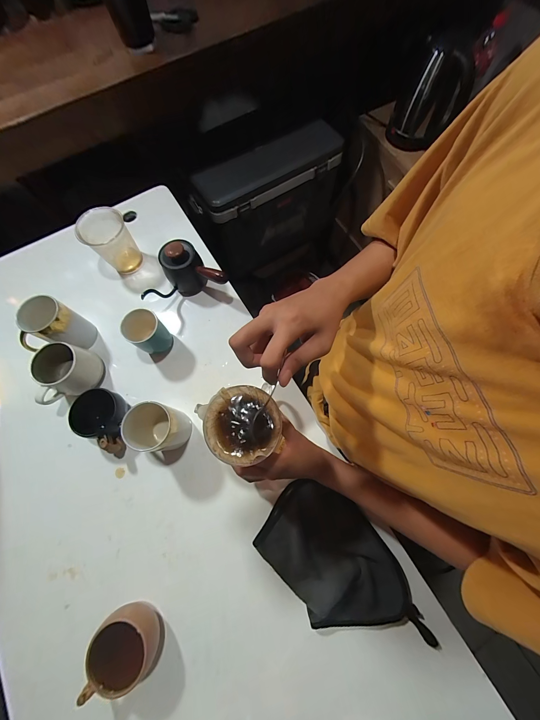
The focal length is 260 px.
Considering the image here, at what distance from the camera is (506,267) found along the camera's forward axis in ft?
0.555

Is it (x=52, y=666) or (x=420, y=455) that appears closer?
(x=420, y=455)

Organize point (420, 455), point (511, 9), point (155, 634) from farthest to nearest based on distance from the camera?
point (511, 9) > point (155, 634) > point (420, 455)

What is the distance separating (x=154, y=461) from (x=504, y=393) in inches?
19.09

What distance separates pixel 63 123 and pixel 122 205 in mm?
171

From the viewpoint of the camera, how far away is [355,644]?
391 mm

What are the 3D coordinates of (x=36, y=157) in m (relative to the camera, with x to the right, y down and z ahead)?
(-0.521, -0.451, 0.586)

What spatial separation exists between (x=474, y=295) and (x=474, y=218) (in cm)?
6.0

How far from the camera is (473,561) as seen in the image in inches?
11.25

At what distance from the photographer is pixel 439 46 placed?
0.697 metres

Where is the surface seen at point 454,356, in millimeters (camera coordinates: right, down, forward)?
(143, -3, 204)

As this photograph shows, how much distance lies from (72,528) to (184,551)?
0.622ft

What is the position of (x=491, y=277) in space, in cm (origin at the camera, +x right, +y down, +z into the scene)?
(14.6, -5.4, 17.4)

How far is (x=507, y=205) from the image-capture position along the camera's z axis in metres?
0.175

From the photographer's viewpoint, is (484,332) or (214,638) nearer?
(484,332)

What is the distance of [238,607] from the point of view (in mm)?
407

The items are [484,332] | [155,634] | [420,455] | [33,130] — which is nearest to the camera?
[484,332]

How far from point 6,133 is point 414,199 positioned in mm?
757

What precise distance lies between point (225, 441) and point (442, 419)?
22.8cm

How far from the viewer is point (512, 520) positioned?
18.0 cm

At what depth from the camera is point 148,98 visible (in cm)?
63.0

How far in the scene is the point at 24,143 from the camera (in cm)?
54.7

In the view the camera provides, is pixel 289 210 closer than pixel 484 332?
No
